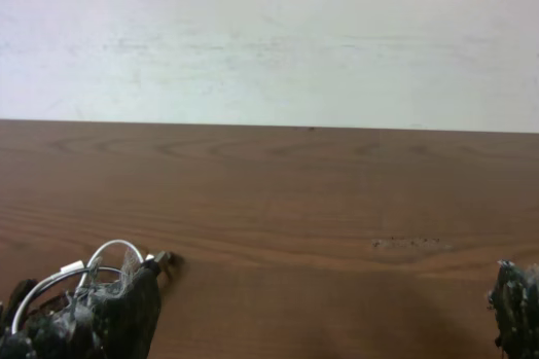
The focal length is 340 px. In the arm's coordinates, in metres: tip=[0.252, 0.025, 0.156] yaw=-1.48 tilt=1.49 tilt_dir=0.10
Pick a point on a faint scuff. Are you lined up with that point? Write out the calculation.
Faint scuff: pixel (410, 244)
Where the gripper would land if it went straight down: below the picture
Gap right in the picture ≈ 0.089 m
Gap up in the picture ≈ 0.211 m
Picture right, in the arm's axes = (cos(yaw), sin(yaw)) = (cos(-1.48), sin(-1.48)) = (0.091, -0.996)
Picture up, in the arm's axes = (-sin(yaw), cos(yaw)) = (0.996, 0.091)
Move = gap right × picture right + gap up × picture up = 0.089 × (0.091, -0.996) + 0.211 × (0.996, 0.091) = (0.218, -0.069) m
New position = tip + move = (0.252, 0.025) + (0.218, -0.069) = (0.470, -0.044) m
Distance to move = √(0.218² + (-0.069)²) = 0.229 m
Lined up (within 0.02 m)? 0.229 ≥ 0.02, so no
